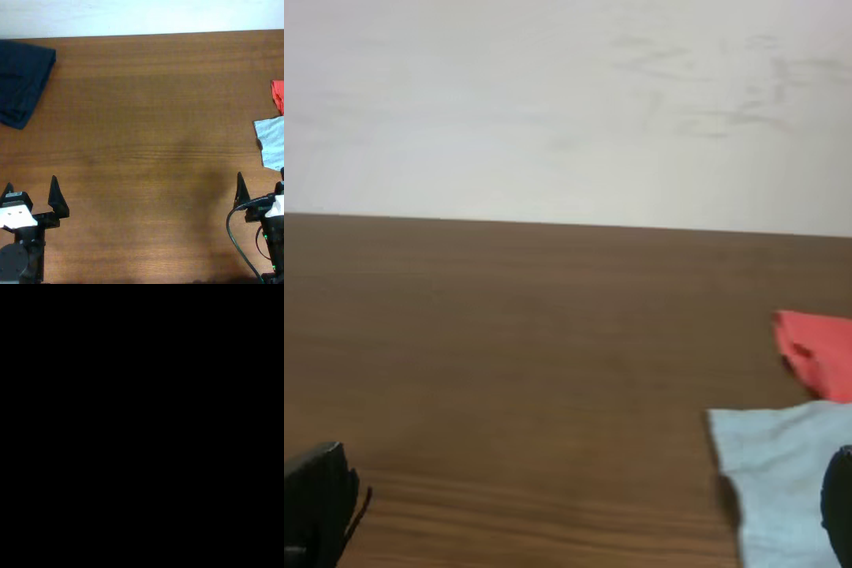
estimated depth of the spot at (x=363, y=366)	39.5 centimetres
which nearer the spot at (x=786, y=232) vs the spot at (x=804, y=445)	The spot at (x=804, y=445)
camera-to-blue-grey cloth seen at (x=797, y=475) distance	28.9 centimetres
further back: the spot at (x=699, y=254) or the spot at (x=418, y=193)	The spot at (x=418, y=193)
